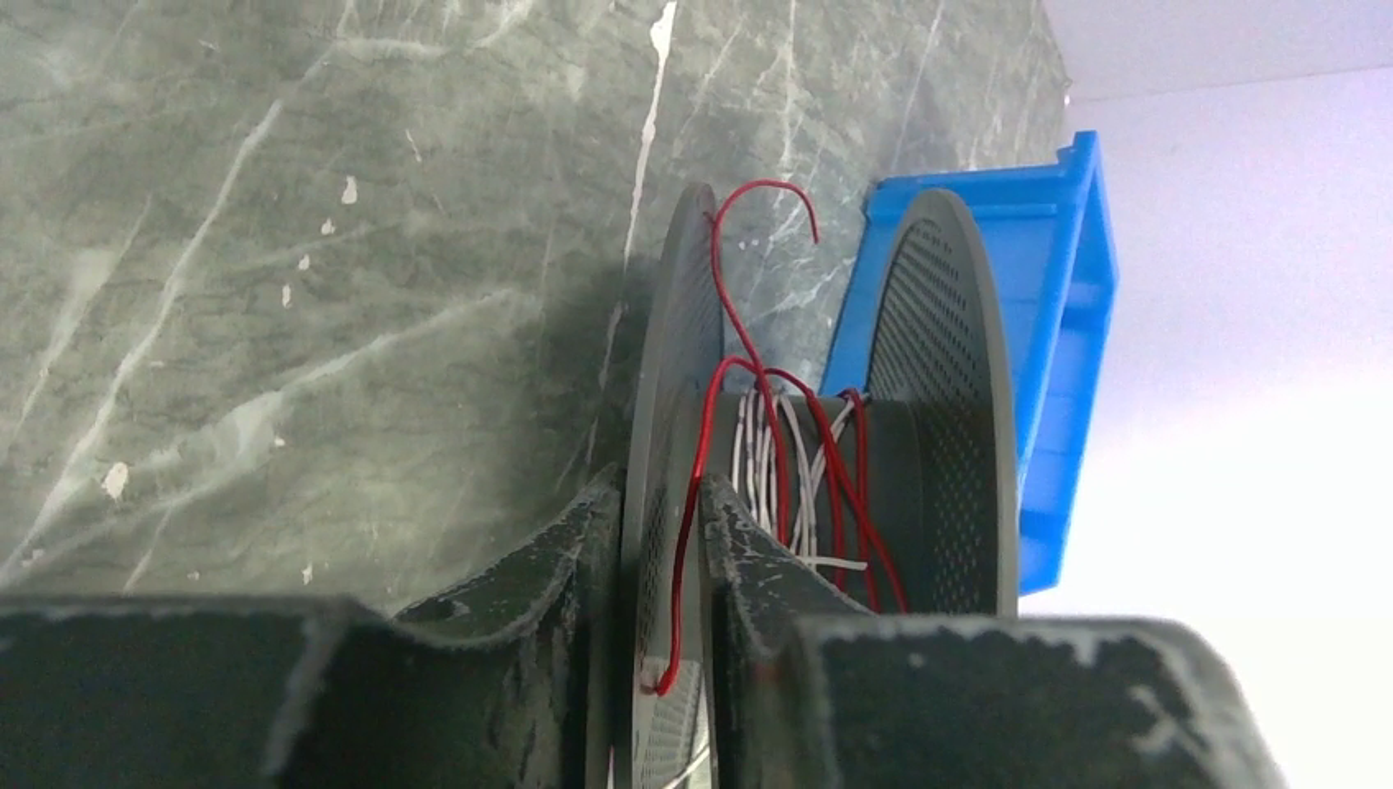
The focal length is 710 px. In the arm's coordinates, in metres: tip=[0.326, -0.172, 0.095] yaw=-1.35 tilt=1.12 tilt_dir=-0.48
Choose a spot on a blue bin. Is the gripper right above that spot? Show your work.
Blue bin: pixel (1037, 206)
Where the gripper would land: (427, 433)
Offset right in the image ~ 0.263 m
Offset up in the image ~ 0.088 m
Image right, in the arm's axes = (cos(yaw), sin(yaw)) = (cos(-1.35), sin(-1.35)) = (0.219, -0.976)
Image up, in the arm's axes = (-sin(yaw), cos(yaw)) = (0.976, 0.219)
Move = offset right * image right + offset up * image up = 0.263 * (0.219, -0.976) + 0.088 * (0.976, 0.219) = (0.143, -0.237) m
Target = tip + move = (0.326, -0.172) + (0.143, -0.237) = (0.469, -0.409) m
Length of the move = sqrt(0.143**2 + (-0.237)**2) = 0.277 m
Lined up (within 0.02 m)? 0.277 >= 0.02, so no
